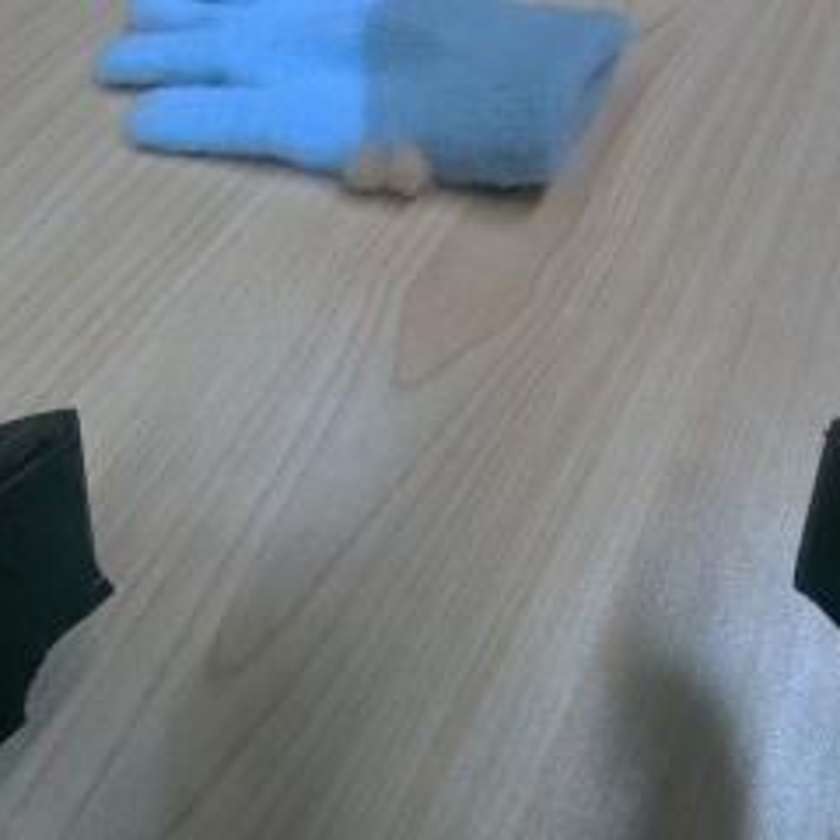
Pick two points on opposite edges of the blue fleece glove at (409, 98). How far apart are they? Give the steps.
True size: about 10.9 cm
Endpoints: (138, 98), (600, 98)
Size in pixels = 600 - 138 = 462 px
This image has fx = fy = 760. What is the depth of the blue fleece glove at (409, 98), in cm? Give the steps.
Distance from the camera = focal length * true size / size in pixels = 760 * 10.9 / 462 = 17.9 cm
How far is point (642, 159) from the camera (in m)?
0.17
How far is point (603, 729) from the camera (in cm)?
10.3
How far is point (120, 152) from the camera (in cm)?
17.9
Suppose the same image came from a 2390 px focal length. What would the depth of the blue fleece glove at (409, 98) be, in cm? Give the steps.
Distance from the camera = focal length * true size / size in pixels = 2390 * 10.9 / 462 = 56.4 cm
